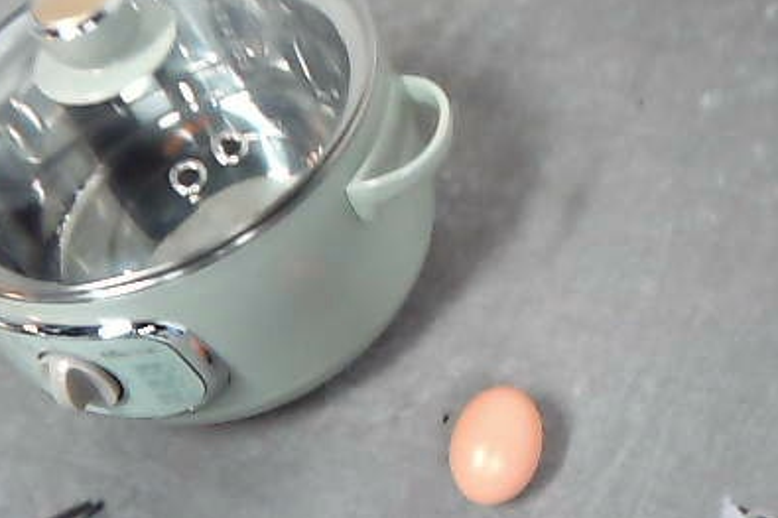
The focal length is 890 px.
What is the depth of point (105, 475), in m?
0.481
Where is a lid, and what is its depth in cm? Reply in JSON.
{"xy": [119, 138], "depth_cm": 50.3}
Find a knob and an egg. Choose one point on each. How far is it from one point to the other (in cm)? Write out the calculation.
Knob: at (79, 385), depth ~ 40.8 cm
Egg: at (495, 440), depth ~ 40.4 cm
Offset across the image ~ 19.2 cm
Depth offset = 40.8 - 40.4 = 0.4 cm
Straight-line distance = sqrt(offset across the image**2 + depth offset**2) = sqrt(19.2**2 + 0.4**2) = 19.2 cm
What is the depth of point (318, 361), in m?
0.441
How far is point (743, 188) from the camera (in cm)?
48.8
